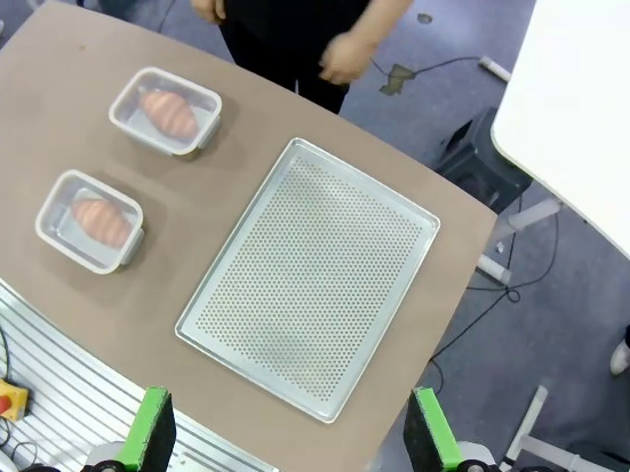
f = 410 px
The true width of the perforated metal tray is 30.7 centimeters.
